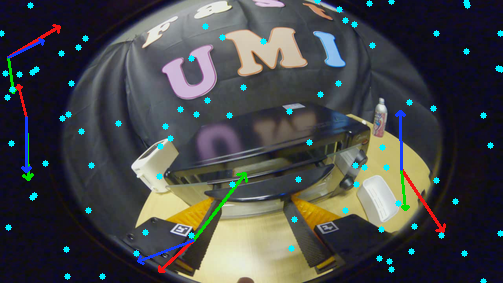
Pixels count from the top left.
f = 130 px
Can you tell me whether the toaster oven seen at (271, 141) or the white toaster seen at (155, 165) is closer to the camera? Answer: The toaster oven
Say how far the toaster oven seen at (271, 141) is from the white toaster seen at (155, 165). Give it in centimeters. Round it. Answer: 39 centimeters
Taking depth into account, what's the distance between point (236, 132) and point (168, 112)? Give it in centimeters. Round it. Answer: 58 centimeters
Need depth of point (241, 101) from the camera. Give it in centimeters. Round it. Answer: 58 centimeters
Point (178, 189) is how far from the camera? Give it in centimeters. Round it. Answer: 14 centimeters
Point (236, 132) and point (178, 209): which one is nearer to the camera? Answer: Point (236, 132)
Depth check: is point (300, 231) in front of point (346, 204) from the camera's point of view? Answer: Yes
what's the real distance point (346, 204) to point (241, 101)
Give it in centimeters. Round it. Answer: 61 centimeters
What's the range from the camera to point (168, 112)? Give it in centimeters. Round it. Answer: 56 centimeters
